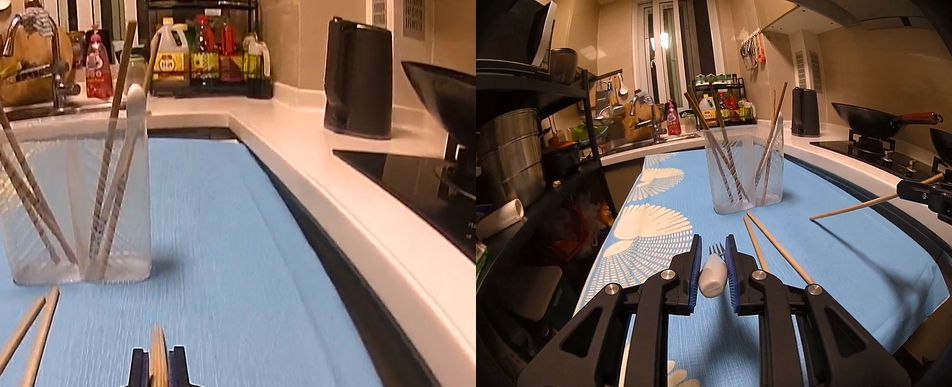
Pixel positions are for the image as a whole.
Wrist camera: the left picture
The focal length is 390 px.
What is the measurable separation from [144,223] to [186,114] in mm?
660

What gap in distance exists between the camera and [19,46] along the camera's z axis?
109.7 centimetres

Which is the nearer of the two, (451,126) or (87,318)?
(87,318)

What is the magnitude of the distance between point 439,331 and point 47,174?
0.336m

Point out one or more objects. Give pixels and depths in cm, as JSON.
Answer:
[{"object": "kettle", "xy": [358, 81], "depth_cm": 77.0}]

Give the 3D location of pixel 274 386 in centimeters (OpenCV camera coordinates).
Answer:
(2.9, 12.9, 24.4)

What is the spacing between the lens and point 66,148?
0.307 m

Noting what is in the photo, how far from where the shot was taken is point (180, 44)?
129.5cm

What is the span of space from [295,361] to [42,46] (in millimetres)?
1297

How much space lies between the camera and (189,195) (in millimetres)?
551

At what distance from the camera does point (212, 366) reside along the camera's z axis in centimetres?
25.8

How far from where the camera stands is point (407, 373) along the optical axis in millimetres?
263

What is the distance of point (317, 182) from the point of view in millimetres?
494

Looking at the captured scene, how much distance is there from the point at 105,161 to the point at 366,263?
0.252 metres

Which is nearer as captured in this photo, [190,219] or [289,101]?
[190,219]

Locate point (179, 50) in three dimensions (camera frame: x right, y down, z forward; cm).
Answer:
(-18.2, -50.3, 129.4)

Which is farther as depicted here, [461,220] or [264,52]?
[264,52]

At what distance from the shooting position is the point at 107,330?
286 millimetres
